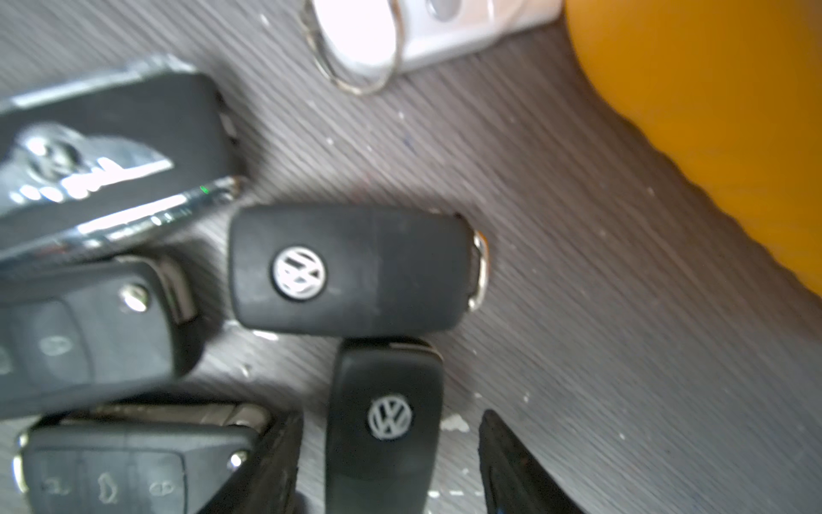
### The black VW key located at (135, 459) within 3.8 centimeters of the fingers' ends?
No

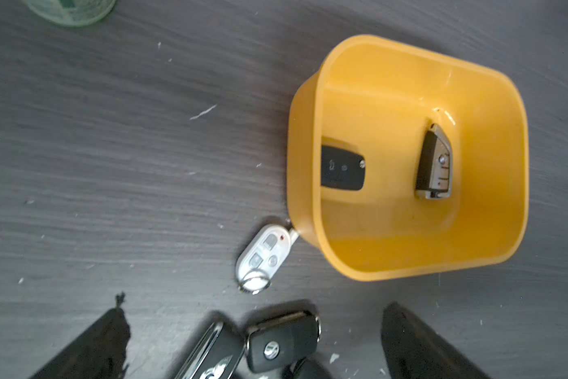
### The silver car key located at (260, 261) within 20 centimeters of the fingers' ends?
Yes

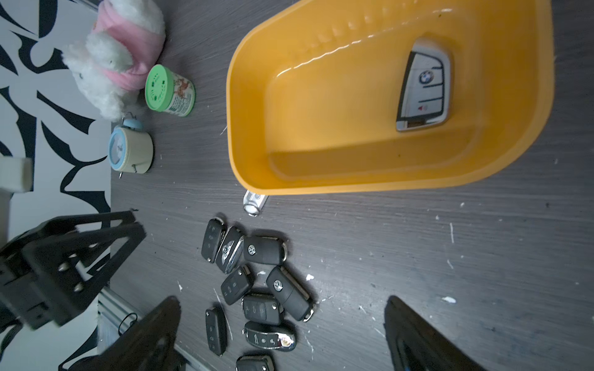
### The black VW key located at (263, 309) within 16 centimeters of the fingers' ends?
No

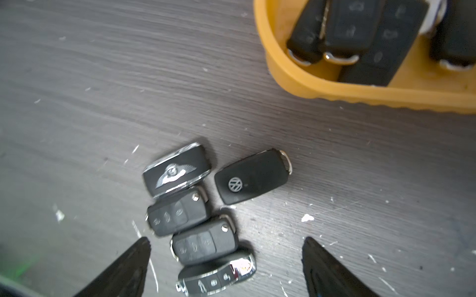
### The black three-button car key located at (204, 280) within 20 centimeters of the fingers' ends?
Yes

